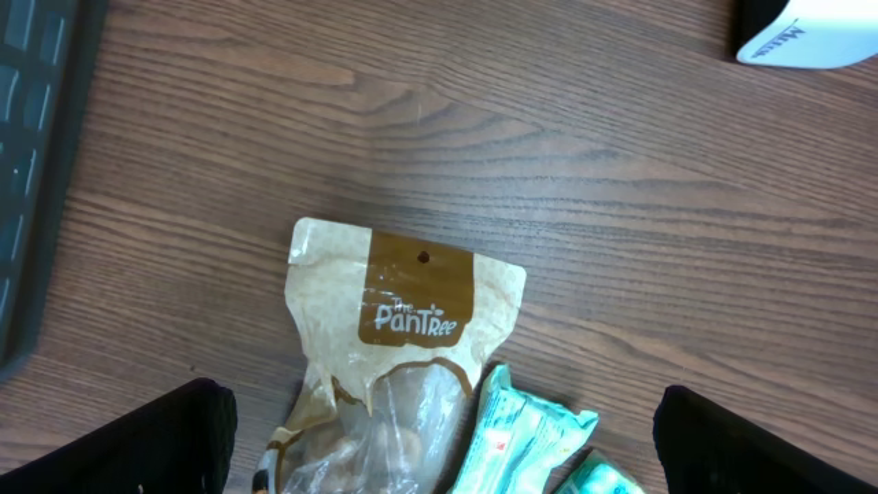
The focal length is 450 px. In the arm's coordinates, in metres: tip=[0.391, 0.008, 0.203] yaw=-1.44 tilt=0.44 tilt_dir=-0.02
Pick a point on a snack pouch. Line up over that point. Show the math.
Snack pouch: pixel (404, 302)
Going straight down, the gripper lands at: (418, 302)
Offset right in the image ≈ -0.008 m
Offset up in the image ≈ 0.000 m
Image right, in the arm's axes = (cos(yaw), sin(yaw)) = (cos(-1.44), sin(-1.44)) = (0.130, -0.991)
Image up, in the arm's axes = (-sin(yaw), cos(yaw)) = (0.991, 0.130)
Move = offset right × image right + offset up × image up = -0.008 × (0.130, -0.991) + 0.000 × (0.991, 0.130) = (-0.001, 0.008) m
Goal = tip + move = (0.391, 0.008) + (-0.001, 0.008) = (0.390, 0.016) m
Distance to move = √((-0.001)² + 0.008²) = 0.008 m
Lined up before moving (within 0.02 m)? 0.008 < 0.02, so yes
